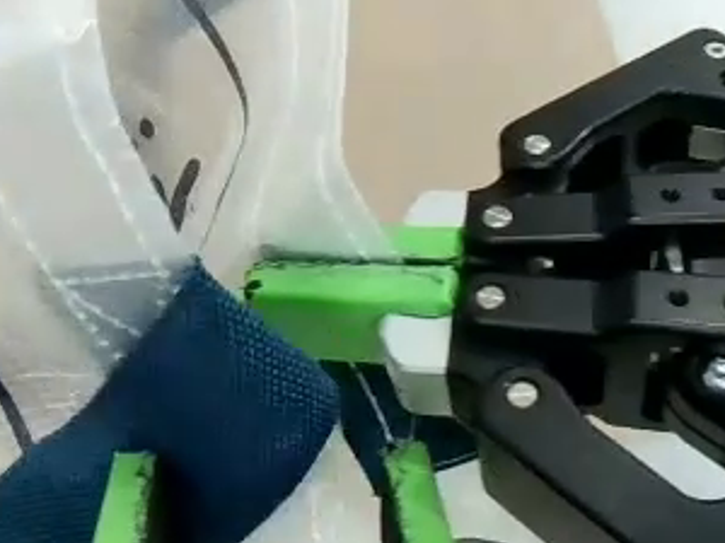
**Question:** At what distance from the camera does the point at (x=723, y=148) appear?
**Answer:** 168mm

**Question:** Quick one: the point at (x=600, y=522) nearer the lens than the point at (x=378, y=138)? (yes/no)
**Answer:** Yes

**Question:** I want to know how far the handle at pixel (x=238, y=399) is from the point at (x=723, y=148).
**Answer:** 109mm

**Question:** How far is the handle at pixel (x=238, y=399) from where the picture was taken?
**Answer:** 133mm

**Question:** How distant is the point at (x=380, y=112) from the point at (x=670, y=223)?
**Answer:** 408mm

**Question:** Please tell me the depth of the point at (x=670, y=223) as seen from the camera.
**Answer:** 145mm

